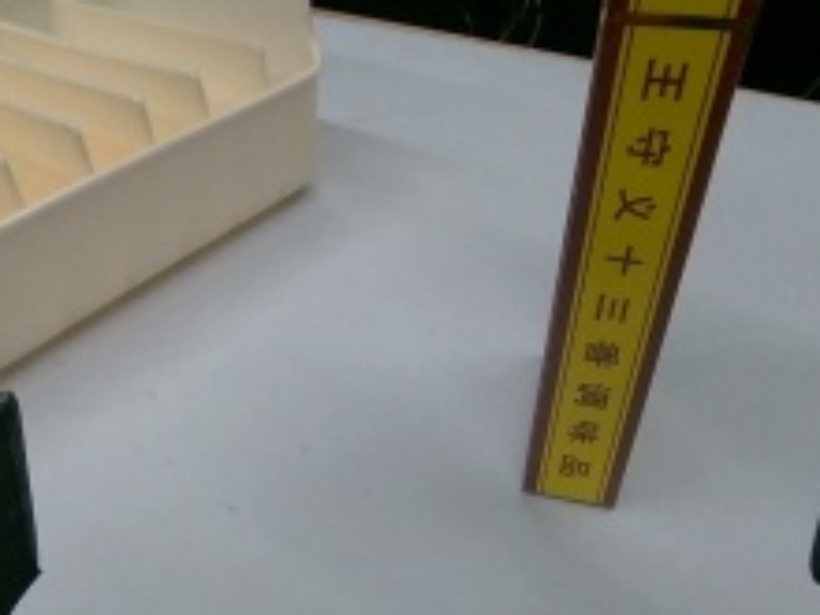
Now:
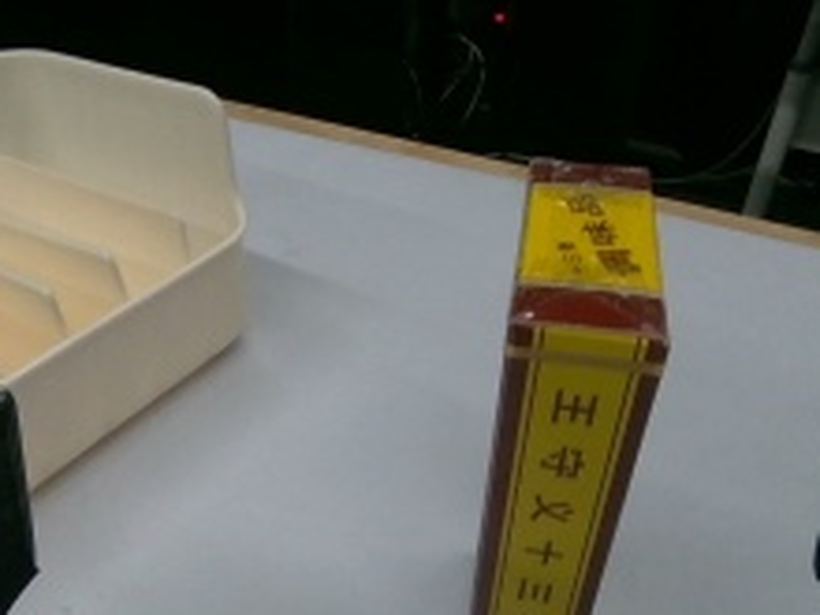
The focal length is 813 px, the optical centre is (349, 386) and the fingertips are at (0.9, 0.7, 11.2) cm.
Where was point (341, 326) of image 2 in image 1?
[409, 179]
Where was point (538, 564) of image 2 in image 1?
[617, 274]
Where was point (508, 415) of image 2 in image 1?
[598, 101]
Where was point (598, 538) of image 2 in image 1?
[676, 242]
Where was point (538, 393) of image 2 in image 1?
[630, 64]
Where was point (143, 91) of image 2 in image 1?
out of view
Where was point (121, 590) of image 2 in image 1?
[203, 380]
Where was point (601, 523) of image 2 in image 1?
[681, 224]
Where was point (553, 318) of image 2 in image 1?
out of view
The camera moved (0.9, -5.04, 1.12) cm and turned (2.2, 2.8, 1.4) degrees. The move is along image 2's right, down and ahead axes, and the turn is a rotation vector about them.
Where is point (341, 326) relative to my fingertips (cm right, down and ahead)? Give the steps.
Match in image 1: (409, 179)
Lens distortion: small
Without the rotation = (409, 179) rotated by (-2.2, -2.8, -1.4) degrees = (364, 211)
Disparity in y = 211 - 326 = -115 px
Pixels from centre = 211 - 386 = -175 px
Depth = (focal length · move down - pixels from centre · move ahead) / disparity = (813 · (-5.04) - (-175) · 1.12) / (-115) = (-4097.52 - (-196)) / (-115) = -3901.52 / (-115) = 33.9 cm
Right of the camera = (x - centre x) · depth / focal length = (341 - 349) · 33.9 / 813 = -0.3 cm
Down from the camera = (y - centre y) · depth / focal length = (326 - 386) · 33.9 / 813 = -2.5 cm
From the fingertips = (right, down, depth) - fingertips = (-0.3, -2.5, 33.9) - (0.9, 0.7, 11.2) = (-1.2, -3.2, 22.7) cm
Between the fingers? no
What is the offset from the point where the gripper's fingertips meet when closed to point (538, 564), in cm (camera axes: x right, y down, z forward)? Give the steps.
Match in image 1: (617, 274)
Lens distortion: small
Without the rotation = (617, 274) rotated by (-2.2, -2.8, -1.4) degrees = (570, 301)
Disparity in y = 301 - 564 = -263 px
Pixels from centre = 301 - 386 = -85 px
Depth = (focal length · move down - pixels from centre · move ahead) / disparity = (813 · (-5.04) - (-85) · 1.12) / (-263) = (-4097.52 - (-95.2)) / (-263) = -4002.32 / (-263) = 15.2 cm
Right of the camera = (x - centre x) · depth / focal length = (538 - 349) · 15.2 / 813 = 3.5 cm
Down from the camera = (y - centre y) · depth / focal length = (564 - 386) · 15.2 / 813 = 3.3 cm
From the fingertips = (right, down, depth) - fingertips = (3.5, 3.3, 15.2) - (0.9, 0.7, 11.2) = (2.6, 2.6, 4.0) cm
Between the fingers? no
